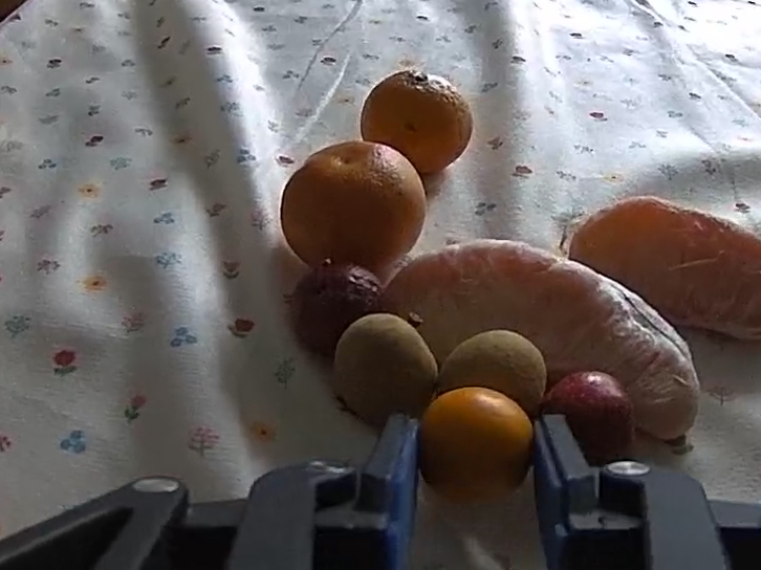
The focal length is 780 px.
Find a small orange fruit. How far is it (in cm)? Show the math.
Position in the image: (476, 443)
Edges: (476, 387), (476, 501)
Size in pixels = 501 − 387 = 114 px
Actual size ≈ 2.2 cm
Depth = focal length × actual size / size in pixels = 780 × 2.2 / 114 = 15.1 cm
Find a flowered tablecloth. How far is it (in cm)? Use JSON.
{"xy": [18, 284], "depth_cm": 20.9}
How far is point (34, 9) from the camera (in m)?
0.343
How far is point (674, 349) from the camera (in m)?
0.205
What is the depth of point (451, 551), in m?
0.162
